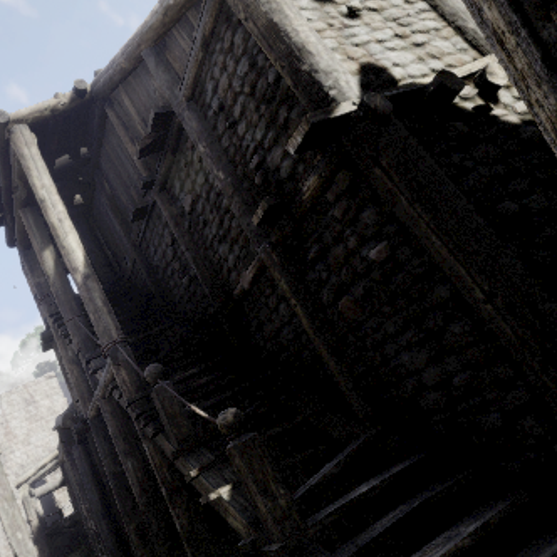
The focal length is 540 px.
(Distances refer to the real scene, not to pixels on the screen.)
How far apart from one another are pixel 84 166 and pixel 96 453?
7868 mm

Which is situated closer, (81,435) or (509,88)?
(509,88)

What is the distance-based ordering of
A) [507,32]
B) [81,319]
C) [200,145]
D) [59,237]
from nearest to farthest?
1. [507,32]
2. [200,145]
3. [59,237]
4. [81,319]

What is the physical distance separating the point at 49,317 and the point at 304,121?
33.2 feet

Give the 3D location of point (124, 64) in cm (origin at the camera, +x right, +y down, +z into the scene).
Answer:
(-288, -400, 954)

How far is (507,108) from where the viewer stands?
22.0ft

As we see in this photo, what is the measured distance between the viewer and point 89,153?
1306 cm

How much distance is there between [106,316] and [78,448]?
7.69m

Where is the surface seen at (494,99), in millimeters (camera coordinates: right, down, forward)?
(2430, -2102, 6708)

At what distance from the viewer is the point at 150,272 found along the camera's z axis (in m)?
12.2

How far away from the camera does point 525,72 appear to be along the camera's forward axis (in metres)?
1.80

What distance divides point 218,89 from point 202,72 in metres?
0.52

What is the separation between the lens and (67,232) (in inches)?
369

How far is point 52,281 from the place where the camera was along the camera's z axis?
442 inches

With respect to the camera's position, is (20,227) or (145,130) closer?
(145,130)

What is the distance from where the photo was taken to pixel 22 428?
34.9 meters

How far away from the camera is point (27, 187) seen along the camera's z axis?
36.3ft

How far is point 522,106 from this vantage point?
6.71 m

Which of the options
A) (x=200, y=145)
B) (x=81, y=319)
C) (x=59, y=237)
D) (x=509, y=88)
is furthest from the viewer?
(x=81, y=319)

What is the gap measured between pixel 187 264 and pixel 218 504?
5254 millimetres

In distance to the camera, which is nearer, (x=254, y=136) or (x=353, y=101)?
(x=353, y=101)

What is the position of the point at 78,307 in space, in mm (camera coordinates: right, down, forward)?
(-4402, 619, 11152)

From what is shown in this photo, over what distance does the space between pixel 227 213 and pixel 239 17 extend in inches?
117
